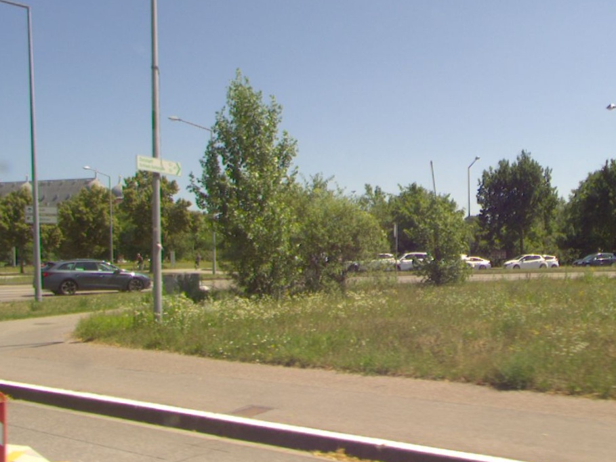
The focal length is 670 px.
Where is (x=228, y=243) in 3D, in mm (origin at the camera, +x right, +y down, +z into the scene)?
(-2192, 353, 19560)

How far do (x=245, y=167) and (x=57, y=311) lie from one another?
671cm

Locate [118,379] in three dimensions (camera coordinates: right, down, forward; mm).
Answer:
(-2285, 1751, 8548)

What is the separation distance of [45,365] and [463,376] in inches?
232

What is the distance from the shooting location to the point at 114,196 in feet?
250

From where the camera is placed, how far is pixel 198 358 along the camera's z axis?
974 centimetres

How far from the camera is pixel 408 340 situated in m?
9.05

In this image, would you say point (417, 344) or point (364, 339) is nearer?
point (417, 344)

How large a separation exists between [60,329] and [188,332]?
191 inches

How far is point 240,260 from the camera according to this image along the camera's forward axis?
18499 millimetres

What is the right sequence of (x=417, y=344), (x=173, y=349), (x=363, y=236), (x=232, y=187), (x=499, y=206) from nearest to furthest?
(x=417, y=344) → (x=173, y=349) → (x=232, y=187) → (x=363, y=236) → (x=499, y=206)

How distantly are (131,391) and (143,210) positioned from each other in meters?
60.3

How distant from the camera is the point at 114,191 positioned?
7625 centimetres

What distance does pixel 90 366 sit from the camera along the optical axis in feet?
31.4

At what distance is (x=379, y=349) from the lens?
8382 mm

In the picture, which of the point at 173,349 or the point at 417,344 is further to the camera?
the point at 173,349

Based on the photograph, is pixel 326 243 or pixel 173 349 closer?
pixel 173 349

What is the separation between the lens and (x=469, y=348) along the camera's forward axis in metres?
8.33

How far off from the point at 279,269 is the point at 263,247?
2.44 ft

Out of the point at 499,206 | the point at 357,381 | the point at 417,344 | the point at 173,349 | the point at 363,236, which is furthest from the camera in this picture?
the point at 499,206

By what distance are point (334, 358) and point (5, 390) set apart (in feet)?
13.0

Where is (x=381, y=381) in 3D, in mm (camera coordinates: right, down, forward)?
(845, 1642, 7463)

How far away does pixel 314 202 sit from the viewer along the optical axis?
2207 centimetres
